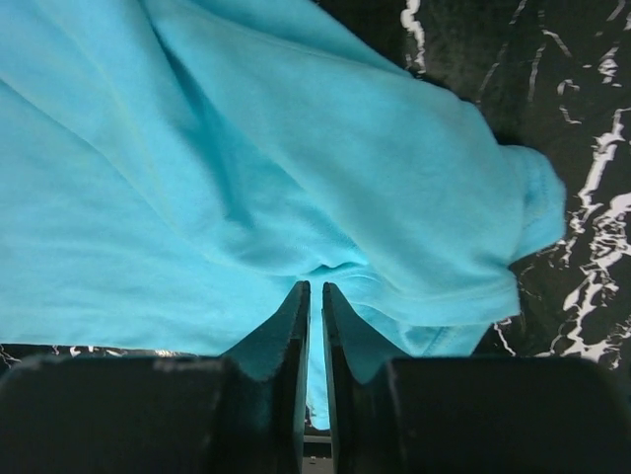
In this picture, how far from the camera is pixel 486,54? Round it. I'd say 0.17 meters.
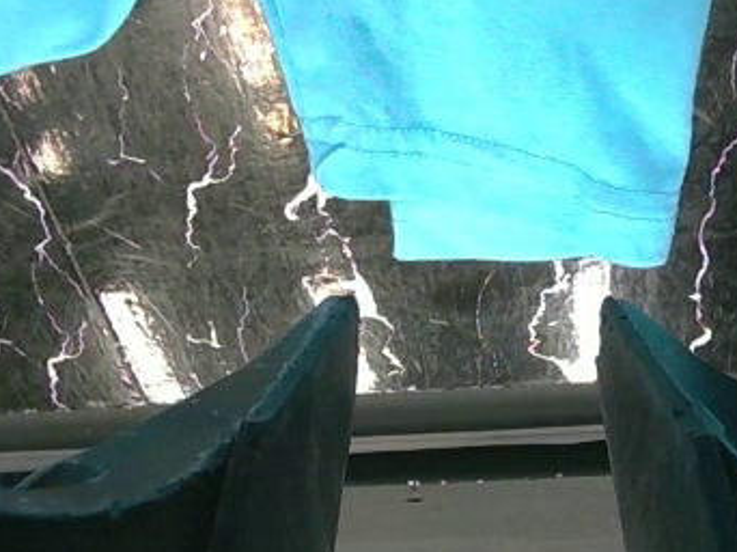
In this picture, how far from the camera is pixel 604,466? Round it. I'd say 0.28 meters.
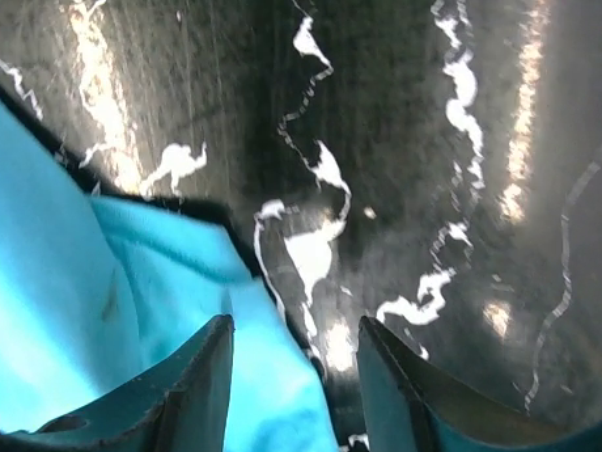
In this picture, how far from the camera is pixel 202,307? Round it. I'd say 0.16 meters.
